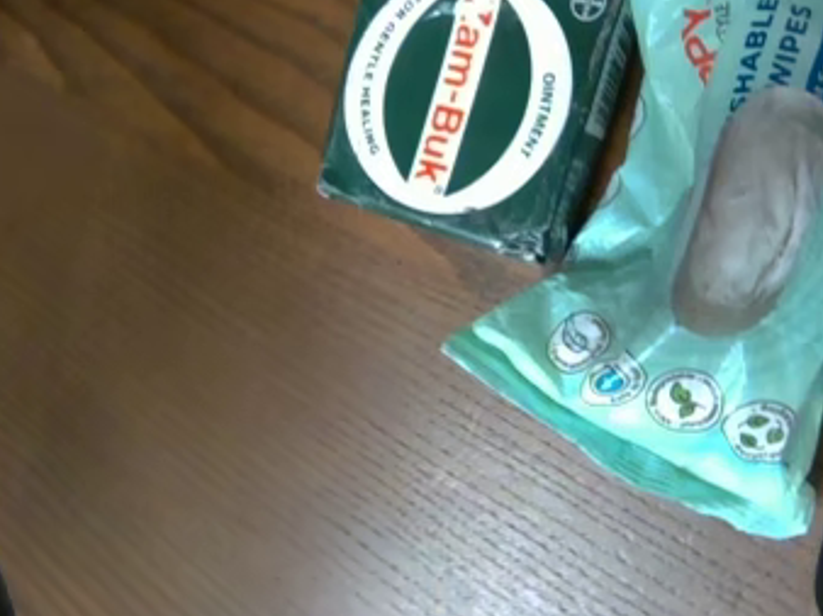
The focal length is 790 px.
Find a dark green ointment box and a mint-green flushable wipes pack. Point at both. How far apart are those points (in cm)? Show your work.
Dark green ointment box: pixel (471, 101), depth ≈ 18.1 cm
Mint-green flushable wipes pack: pixel (763, 222), depth ≈ 14.4 cm
Offset across the image ≈ 5.9 cm
Depth offset = 18.1 - 14.4 = 3.7 cm
Straight-line distance = √(offset across the image² + depth offset²) = √(5.9² + 3.7²) = 7.0 cm
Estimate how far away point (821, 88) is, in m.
0.138
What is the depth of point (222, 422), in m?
0.249
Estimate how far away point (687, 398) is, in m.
0.152
